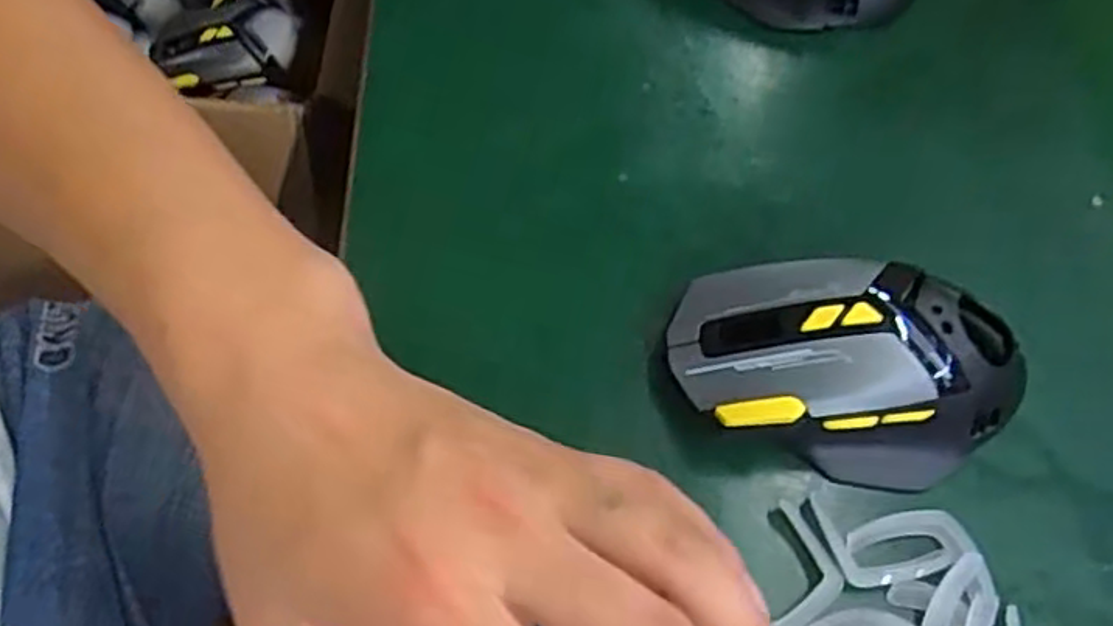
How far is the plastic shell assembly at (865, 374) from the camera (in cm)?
30.3
